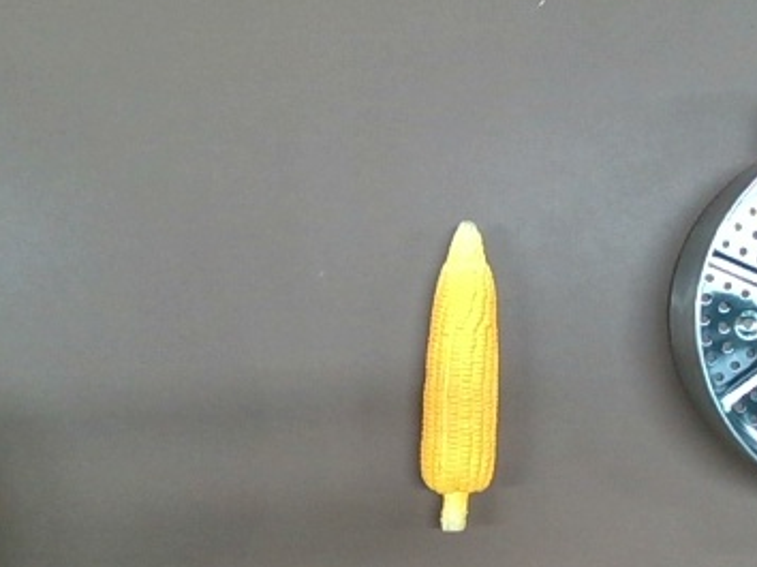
- From where this photo was taken, how far away is the corn?
- 21.2 inches
- Edge to edge, how wide is the corn?
- 1.8 inches
- How long is the corn, as best you can tell?
- 8.2 inches
